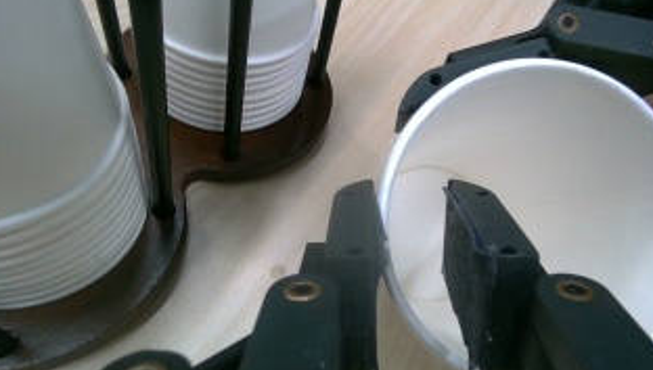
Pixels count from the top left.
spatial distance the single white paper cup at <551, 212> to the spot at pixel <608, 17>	5.5 cm
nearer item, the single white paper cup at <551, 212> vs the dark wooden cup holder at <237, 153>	The single white paper cup
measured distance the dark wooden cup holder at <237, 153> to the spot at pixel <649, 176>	15.4 cm
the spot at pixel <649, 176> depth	9.1 cm
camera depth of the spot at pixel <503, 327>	7.2 cm
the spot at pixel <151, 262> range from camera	17.3 cm
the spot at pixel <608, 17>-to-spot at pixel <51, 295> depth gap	4.8 cm
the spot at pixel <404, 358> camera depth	18.2 cm
